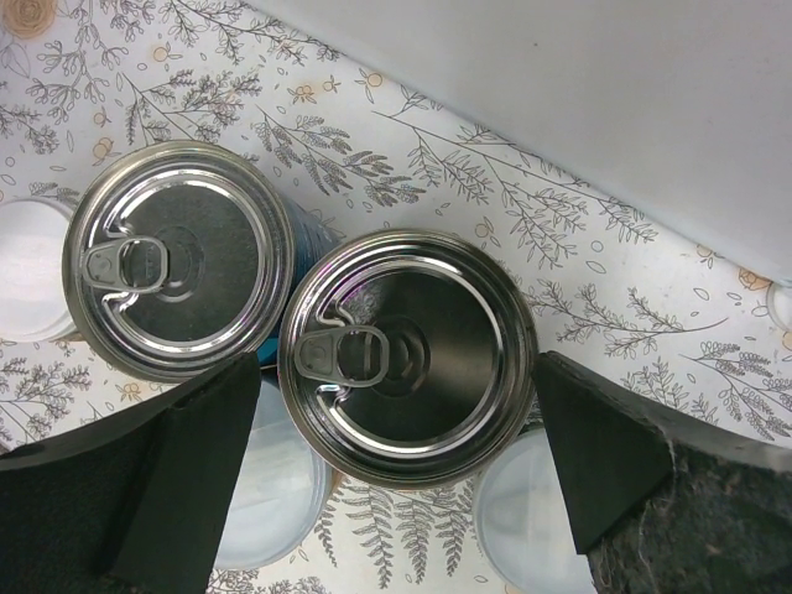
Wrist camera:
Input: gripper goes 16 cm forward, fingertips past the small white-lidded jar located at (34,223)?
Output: yes
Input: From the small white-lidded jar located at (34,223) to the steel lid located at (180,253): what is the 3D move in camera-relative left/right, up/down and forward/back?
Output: 8.5 cm right; 1.8 cm down; 4.1 cm back
